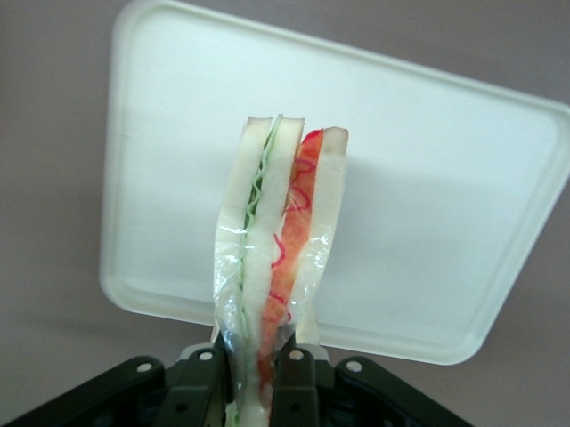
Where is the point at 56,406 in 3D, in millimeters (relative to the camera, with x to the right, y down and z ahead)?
(-62, 51, 92)

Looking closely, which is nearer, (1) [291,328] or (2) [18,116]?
(1) [291,328]

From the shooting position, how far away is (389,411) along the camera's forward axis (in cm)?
9.1

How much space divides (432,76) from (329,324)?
242mm

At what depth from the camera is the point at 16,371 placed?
0.359 m

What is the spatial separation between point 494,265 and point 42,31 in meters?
0.428

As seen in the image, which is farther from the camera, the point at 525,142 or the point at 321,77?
the point at 525,142

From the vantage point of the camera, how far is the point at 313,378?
0.342 feet

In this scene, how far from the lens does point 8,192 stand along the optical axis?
29.6 cm

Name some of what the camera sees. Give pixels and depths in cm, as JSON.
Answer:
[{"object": "sandwich", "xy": [277, 258], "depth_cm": 12.1}, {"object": "tray", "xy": [427, 204], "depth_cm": 30.5}]

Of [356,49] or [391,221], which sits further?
[391,221]

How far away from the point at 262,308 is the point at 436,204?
0.777ft

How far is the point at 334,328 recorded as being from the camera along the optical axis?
348 mm

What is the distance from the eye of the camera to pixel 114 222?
0.306 m

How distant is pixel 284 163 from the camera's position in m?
0.126

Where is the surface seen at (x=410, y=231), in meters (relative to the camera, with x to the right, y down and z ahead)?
(0.112, 0.012, 0.314)

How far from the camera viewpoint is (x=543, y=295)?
34.1 centimetres

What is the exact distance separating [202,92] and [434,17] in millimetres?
184
